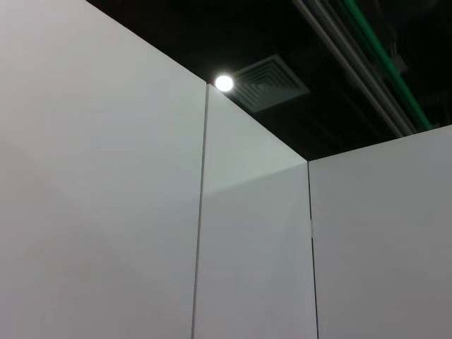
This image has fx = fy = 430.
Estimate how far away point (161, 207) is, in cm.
64.4
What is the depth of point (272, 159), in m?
0.983
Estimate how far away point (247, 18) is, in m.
2.890
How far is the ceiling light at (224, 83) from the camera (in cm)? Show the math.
Real size ≈ 14.5 cm
Edge pixels: (215, 83), (233, 83)
Apparent size = 233 - 215 = 18 px
Depth = focal length * real size / apparent size = 430 * 14.5 / 18 = 346.4 cm
